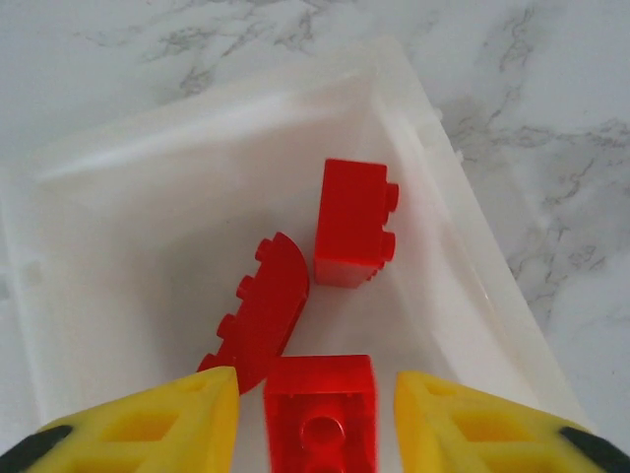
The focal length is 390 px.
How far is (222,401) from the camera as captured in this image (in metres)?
0.079

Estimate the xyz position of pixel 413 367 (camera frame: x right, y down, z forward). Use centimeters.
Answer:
(4.2, 5.4, 16.4)

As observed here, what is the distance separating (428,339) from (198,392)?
111 millimetres

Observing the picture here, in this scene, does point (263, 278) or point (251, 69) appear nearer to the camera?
point (263, 278)

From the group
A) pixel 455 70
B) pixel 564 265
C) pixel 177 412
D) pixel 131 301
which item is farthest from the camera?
pixel 455 70

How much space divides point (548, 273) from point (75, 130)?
0.790 feet

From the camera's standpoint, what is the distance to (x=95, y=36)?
210mm

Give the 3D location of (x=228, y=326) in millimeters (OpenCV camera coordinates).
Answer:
(-31, 31, 140)

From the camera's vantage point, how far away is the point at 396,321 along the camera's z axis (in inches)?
6.63

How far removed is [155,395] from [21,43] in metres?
0.233

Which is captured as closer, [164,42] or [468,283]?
[468,283]

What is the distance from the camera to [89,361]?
10.1cm

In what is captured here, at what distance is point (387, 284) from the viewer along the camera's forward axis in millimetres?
172

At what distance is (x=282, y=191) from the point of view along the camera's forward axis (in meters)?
0.173

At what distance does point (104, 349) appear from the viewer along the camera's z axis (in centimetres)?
11.0

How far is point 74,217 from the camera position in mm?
114

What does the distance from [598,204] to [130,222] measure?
205 millimetres

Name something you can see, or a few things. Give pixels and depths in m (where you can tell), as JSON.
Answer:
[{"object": "red brick", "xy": [320, 429]}, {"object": "white bin", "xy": [433, 227], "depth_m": 0.109}]
